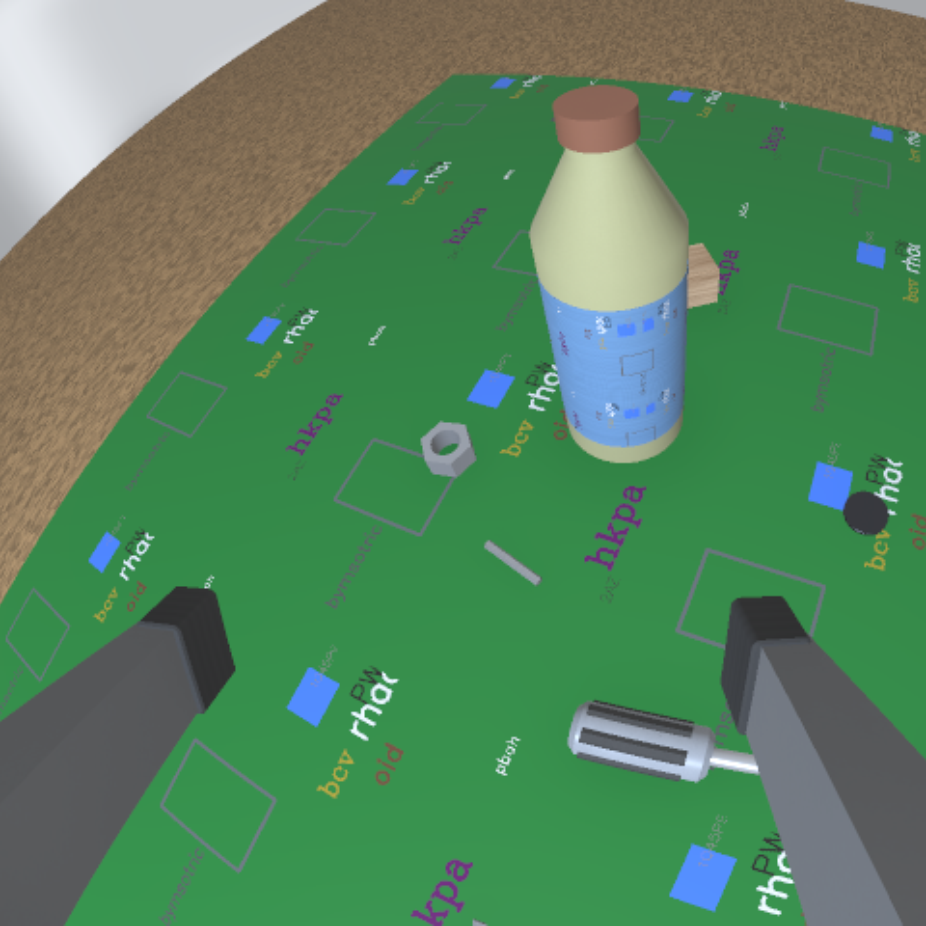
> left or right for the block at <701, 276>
right
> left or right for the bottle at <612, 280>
right
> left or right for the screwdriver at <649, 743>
right
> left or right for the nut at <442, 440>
left
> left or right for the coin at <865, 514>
right
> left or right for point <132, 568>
left
